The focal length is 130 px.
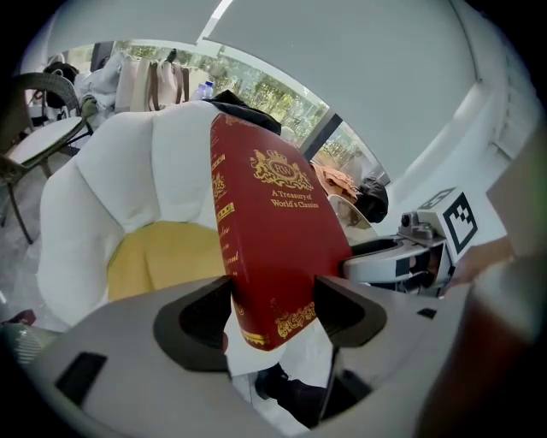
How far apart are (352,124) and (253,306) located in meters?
0.94

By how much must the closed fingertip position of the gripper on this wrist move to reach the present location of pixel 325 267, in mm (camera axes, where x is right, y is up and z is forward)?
(44, 4, 3)

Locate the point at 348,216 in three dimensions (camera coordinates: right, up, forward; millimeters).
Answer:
(523, -1, 792)

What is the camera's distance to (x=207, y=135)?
0.30m

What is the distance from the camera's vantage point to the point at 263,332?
67 mm

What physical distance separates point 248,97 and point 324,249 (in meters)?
1.10

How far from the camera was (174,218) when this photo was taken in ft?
1.22

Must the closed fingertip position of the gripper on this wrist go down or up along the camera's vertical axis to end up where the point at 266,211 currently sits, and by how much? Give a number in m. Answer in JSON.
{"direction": "up", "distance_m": 0.057}

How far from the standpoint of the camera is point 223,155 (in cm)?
10.7

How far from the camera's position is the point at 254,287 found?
7.6cm

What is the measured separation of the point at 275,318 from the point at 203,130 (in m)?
0.42

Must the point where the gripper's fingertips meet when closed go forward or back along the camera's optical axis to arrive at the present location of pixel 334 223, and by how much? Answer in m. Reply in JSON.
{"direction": "forward", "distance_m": 0.034}

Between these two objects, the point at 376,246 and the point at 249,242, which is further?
the point at 376,246

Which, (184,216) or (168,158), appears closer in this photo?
(168,158)

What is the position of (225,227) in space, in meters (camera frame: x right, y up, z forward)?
(-0.034, -0.008, 0.092)

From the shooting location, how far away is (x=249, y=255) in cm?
8.4

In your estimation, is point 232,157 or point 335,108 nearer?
point 232,157

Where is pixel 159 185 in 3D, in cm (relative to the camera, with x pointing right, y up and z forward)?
(-33.9, 9.3, 31.2)

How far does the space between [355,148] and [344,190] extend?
20.09 inches

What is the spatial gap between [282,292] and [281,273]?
0.046 feet

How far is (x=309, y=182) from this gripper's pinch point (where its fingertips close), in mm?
108

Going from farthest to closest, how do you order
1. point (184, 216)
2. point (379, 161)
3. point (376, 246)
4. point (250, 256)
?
point (379, 161) → point (184, 216) → point (376, 246) → point (250, 256)

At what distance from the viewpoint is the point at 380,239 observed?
156 millimetres

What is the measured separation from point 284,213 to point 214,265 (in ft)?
1.21

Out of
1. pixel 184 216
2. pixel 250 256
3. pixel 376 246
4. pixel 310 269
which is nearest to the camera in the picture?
pixel 250 256

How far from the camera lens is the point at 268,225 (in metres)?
0.10

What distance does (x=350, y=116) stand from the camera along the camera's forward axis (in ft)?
1.83
